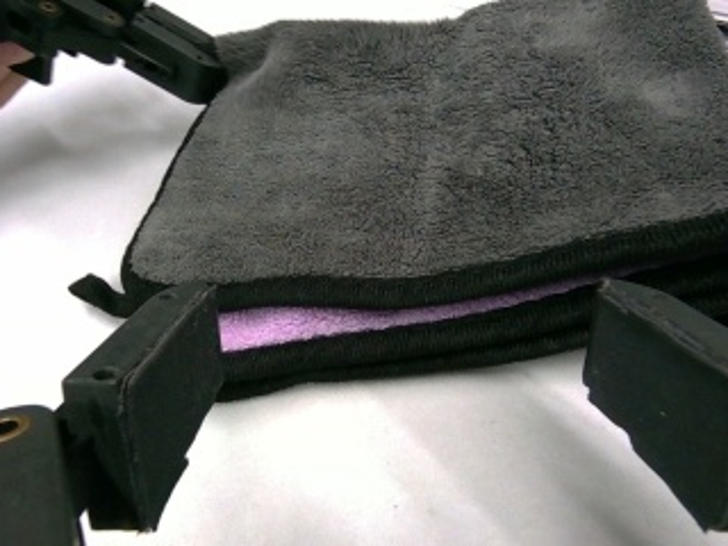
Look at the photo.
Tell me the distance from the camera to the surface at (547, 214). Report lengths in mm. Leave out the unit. 134
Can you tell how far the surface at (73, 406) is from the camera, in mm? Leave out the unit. 64
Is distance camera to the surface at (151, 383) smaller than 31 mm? No
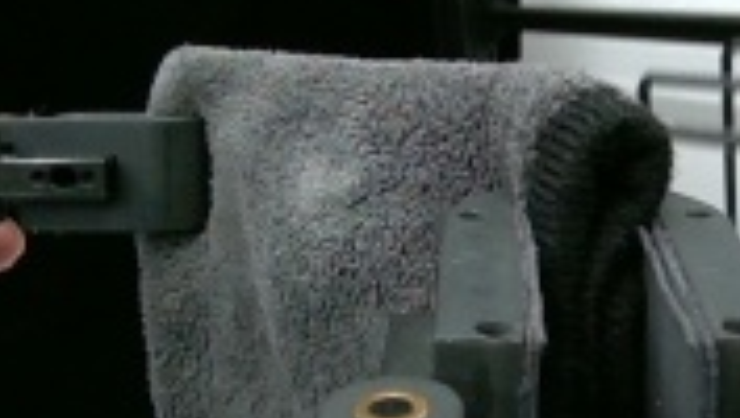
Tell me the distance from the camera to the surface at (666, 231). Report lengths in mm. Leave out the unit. 95
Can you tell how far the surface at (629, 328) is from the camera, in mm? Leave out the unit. 94
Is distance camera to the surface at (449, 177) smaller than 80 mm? No
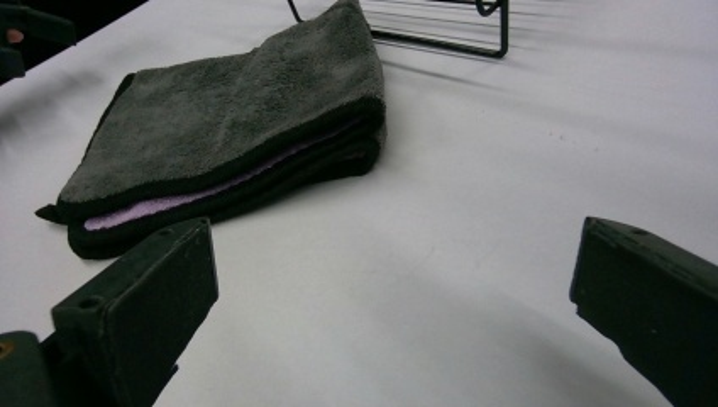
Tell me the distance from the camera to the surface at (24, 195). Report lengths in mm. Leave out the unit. 280
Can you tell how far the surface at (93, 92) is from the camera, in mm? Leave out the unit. 377
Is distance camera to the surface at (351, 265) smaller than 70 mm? No
